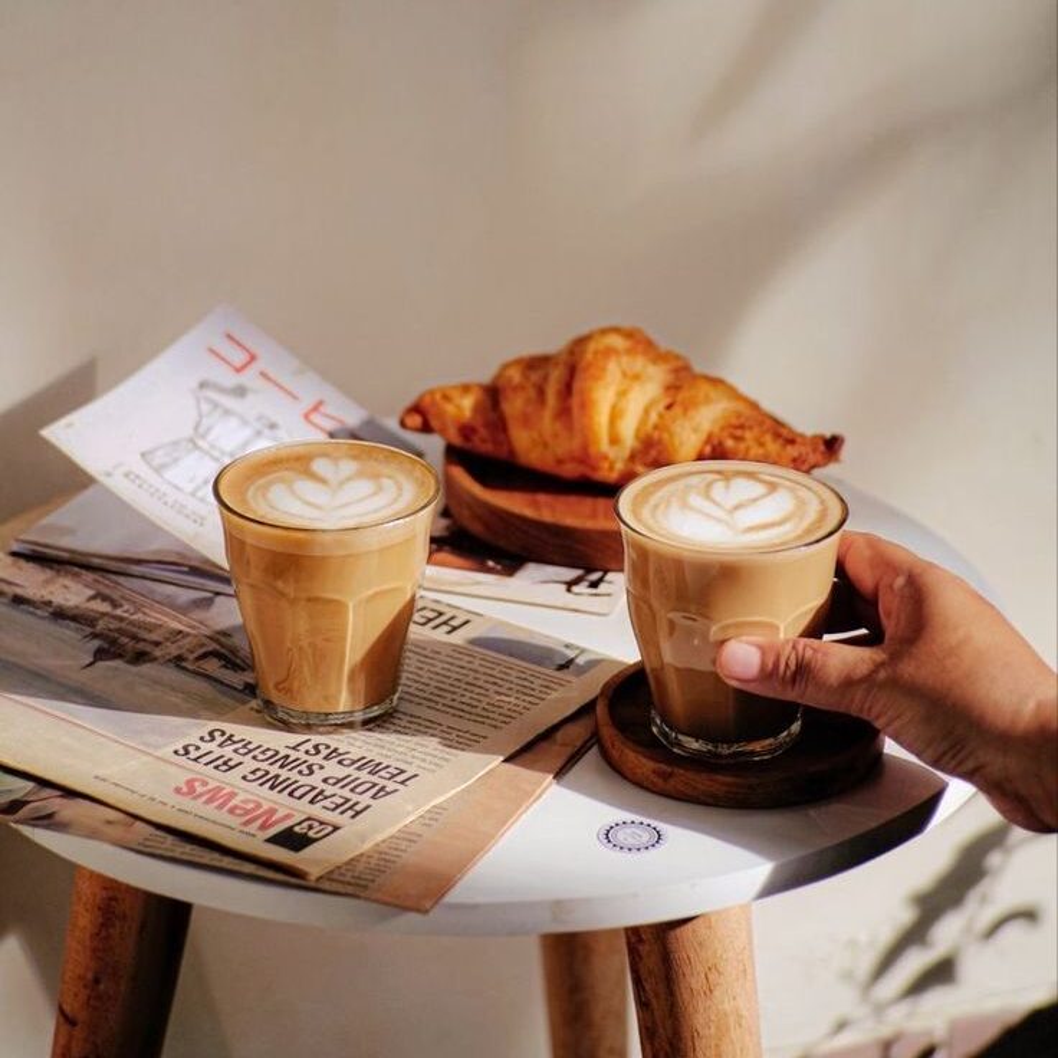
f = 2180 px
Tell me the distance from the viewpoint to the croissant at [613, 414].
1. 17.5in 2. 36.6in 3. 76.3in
2
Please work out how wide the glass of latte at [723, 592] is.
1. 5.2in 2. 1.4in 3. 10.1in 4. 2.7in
4
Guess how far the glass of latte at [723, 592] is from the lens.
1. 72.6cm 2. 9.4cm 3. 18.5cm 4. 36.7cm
1
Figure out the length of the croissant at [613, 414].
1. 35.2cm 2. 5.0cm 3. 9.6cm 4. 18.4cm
4
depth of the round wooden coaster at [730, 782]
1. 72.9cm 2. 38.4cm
1
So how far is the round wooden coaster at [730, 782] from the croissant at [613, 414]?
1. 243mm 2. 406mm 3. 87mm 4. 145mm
1
